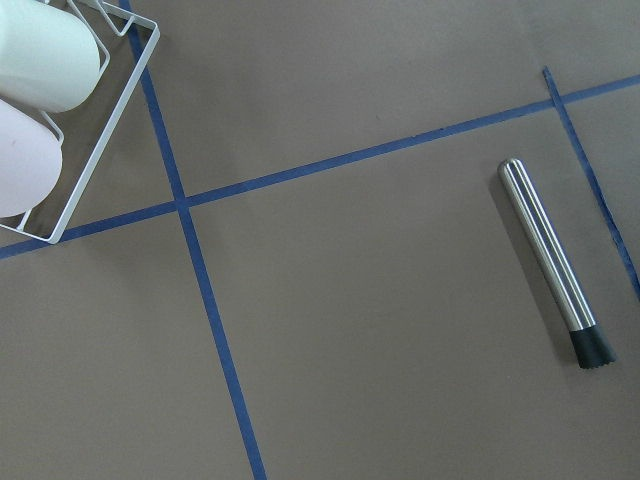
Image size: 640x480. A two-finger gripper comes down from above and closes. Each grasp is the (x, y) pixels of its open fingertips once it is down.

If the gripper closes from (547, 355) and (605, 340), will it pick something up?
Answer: No

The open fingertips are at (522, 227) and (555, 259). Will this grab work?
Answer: No

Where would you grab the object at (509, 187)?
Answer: [[526, 299], [574, 241]]

